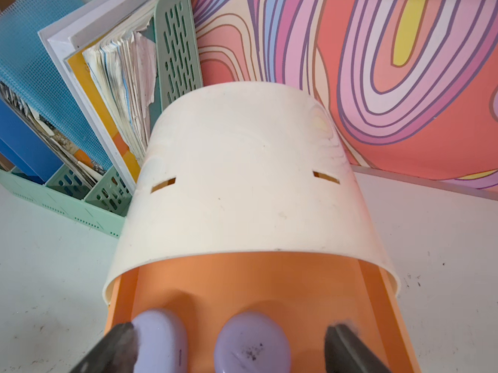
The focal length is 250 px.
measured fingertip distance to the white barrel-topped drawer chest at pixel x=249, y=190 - 8.5 centimeters
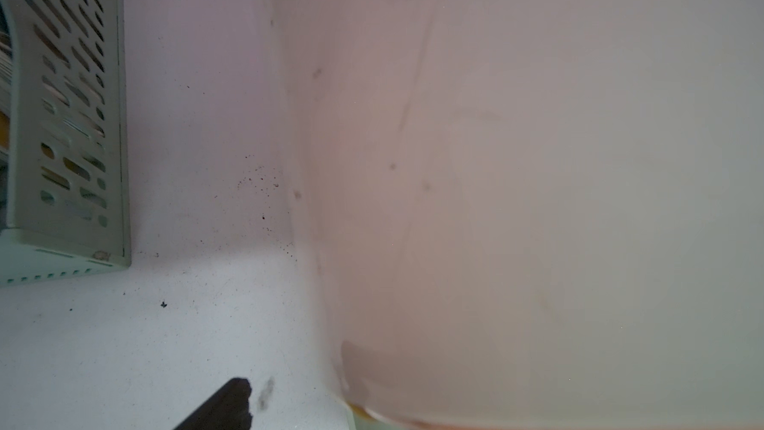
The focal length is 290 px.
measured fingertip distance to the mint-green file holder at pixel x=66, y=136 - 21.8 centimeters
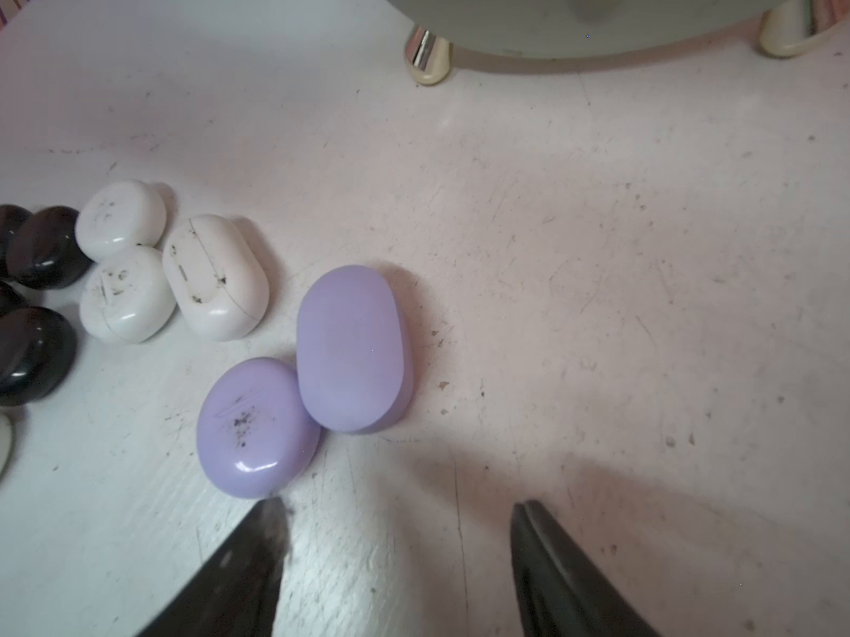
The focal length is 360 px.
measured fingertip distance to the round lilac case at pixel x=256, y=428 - 6.6 centimeters
